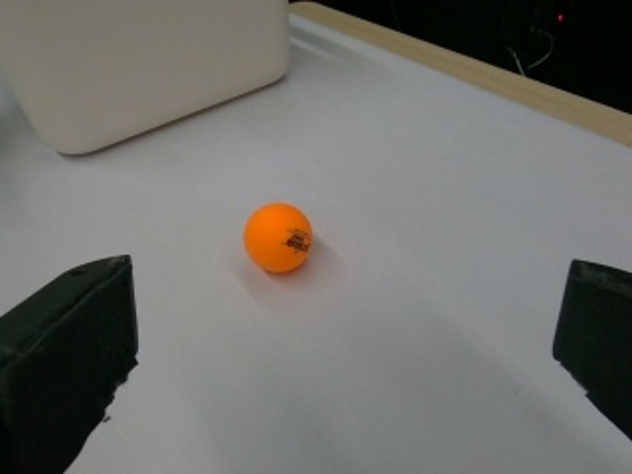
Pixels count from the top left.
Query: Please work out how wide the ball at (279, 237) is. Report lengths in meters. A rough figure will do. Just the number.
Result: 0.04
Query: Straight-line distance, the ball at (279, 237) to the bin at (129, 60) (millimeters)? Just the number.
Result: 206
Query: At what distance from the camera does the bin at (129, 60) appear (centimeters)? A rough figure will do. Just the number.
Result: 33
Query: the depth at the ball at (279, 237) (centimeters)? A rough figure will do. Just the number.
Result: 23
